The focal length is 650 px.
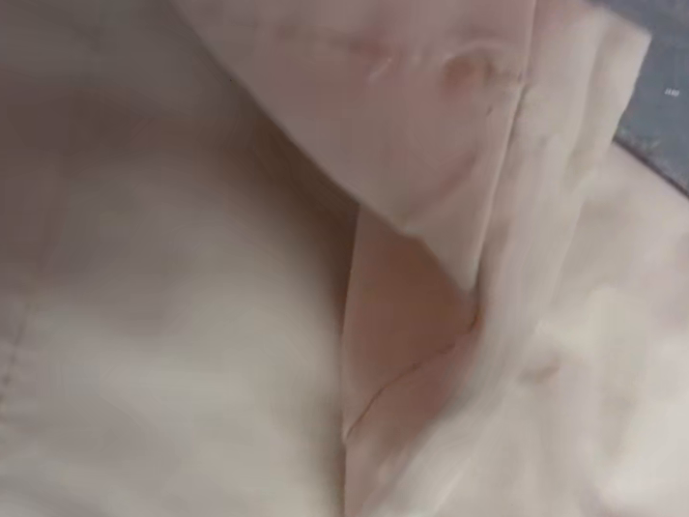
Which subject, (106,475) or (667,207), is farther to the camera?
(667,207)

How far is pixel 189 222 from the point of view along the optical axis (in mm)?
176

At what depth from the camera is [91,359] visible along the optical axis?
0.558 feet

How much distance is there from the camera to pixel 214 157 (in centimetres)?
17.8

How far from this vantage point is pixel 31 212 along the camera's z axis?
169mm

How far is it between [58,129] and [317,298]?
0.066 metres

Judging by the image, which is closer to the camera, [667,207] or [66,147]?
[66,147]

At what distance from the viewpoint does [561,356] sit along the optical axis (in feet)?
0.624

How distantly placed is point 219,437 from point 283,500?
23 mm

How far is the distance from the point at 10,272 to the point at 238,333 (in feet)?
0.156

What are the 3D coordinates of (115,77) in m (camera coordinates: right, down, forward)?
(-0.049, -0.038, 0.174)

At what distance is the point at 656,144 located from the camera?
21.3 centimetres

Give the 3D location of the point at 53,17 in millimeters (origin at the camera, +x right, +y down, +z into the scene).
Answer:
(-60, -48, 172)

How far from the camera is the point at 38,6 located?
0.171 metres

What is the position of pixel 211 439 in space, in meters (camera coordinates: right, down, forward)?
(-0.031, 0.043, 0.175)

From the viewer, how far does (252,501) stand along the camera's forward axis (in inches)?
6.94

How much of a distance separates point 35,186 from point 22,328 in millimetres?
29

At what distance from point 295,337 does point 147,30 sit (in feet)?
0.248

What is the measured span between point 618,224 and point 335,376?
0.099 meters

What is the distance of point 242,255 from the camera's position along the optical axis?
0.178m
